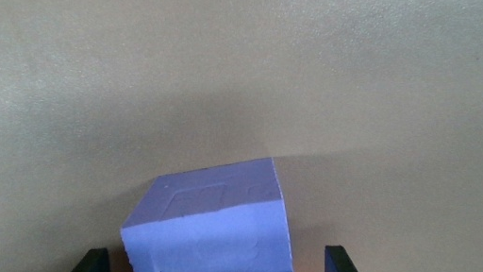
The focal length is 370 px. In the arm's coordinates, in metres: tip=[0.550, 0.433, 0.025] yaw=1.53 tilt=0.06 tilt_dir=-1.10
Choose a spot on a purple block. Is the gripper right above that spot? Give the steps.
Purple block: at (207, 237)
Spot straight below the gripper: (217, 253)
Offset right in the picture ≈ 0.000 m
Offset up in the picture ≈ 0.022 m
Picture right, in the arm's axes = (cos(yaw), sin(yaw)) = (cos(1.53), sin(1.53)) = (0.041, 0.999)
Picture up, in the arm's axes = (-sin(yaw), cos(yaw)) = (-0.999, 0.041)
Move = offset right × picture right + offset up × picture up = 0.000 × (0.041, 0.999) + 0.022 × (-0.999, 0.041) = (-0.022, 0.001) m
Goal = tip + move = (0.550, 0.433) + (-0.022, 0.001) = (0.528, 0.434) m
Length of the move = √((-0.022)² + 0.001²) = 0.022 m
Lined up (within 0.02 m)? 0.022 ≥ 0.02, so no
